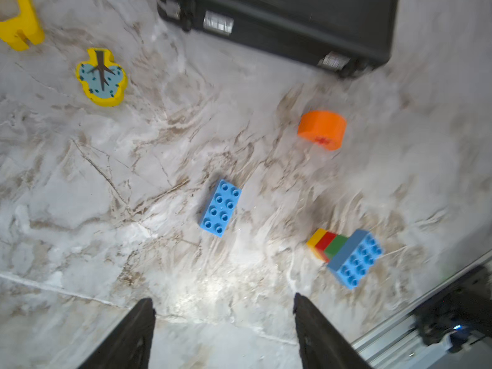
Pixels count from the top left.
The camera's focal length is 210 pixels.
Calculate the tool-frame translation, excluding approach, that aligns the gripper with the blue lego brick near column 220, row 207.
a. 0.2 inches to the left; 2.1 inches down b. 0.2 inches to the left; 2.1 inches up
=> a.
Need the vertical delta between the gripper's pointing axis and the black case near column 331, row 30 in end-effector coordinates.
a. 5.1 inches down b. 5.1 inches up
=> b.
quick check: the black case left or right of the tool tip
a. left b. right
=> b.
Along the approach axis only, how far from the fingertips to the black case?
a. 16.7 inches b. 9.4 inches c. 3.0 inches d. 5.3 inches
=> b.
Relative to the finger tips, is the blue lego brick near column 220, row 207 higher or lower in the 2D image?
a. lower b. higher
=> b.
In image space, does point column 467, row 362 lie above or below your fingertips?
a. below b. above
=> a.
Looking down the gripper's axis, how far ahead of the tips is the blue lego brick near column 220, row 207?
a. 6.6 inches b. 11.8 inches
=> a.
